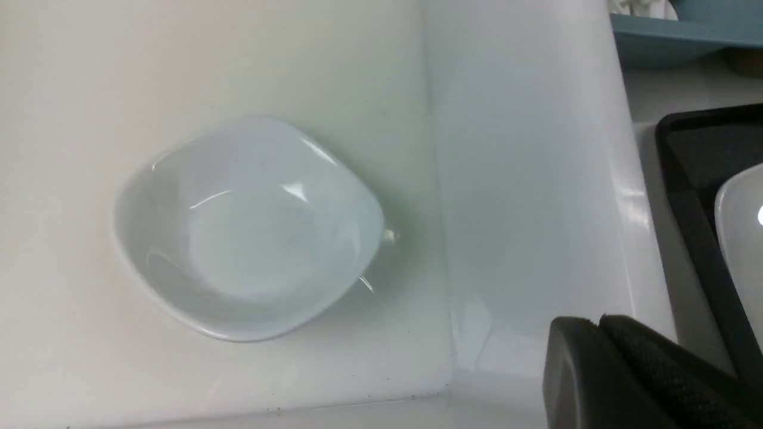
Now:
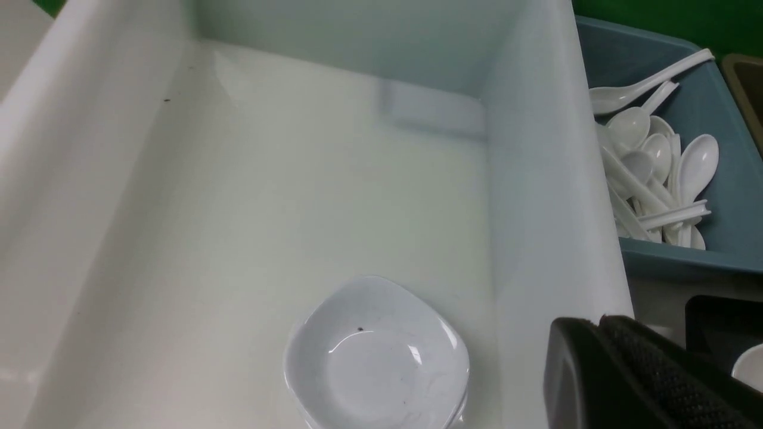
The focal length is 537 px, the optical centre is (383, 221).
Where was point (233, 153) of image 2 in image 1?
out of view
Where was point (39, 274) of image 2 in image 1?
out of view
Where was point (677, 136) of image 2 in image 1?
out of view
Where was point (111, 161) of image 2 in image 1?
out of view
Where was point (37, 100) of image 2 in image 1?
out of view
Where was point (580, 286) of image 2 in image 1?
[550, 81]
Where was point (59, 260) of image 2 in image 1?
out of view
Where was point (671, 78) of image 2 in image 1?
out of view
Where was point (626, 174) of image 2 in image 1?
out of view
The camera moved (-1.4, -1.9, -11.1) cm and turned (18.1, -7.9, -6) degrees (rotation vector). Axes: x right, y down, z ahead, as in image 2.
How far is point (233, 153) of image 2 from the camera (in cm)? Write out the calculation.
Match in image 1: out of view, so can't triangulate
Depth ≈ 50.8 cm
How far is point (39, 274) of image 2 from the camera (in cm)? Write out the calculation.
Match in image 1: out of view, so can't triangulate
Depth ≈ 35.2 cm
